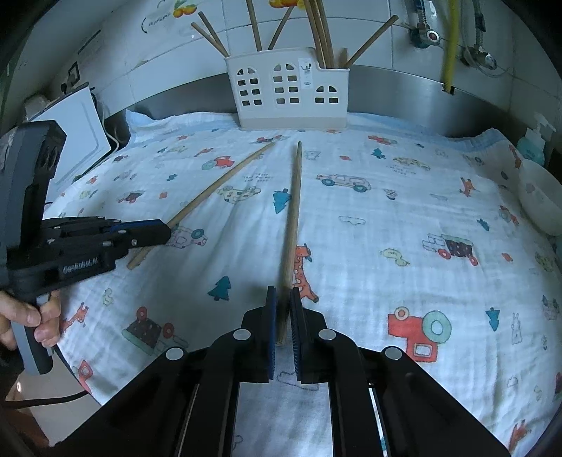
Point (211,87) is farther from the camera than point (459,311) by 272 millimeters.
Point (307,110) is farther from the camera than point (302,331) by 217 millimeters.
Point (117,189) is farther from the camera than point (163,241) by 103 millimeters.
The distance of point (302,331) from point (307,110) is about 327 millimeters.
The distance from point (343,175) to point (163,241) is 189 millimeters.
